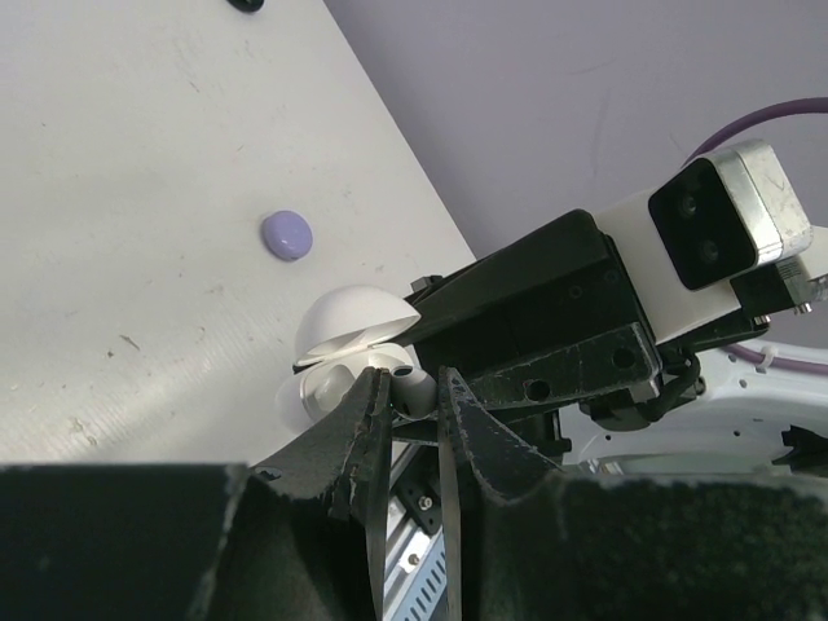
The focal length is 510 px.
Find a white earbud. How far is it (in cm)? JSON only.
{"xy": [412, 386], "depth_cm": 14.3}
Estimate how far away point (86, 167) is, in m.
0.38
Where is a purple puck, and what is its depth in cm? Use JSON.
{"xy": [286, 233], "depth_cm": 48.3}
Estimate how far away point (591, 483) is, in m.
0.03
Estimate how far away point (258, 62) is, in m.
0.56
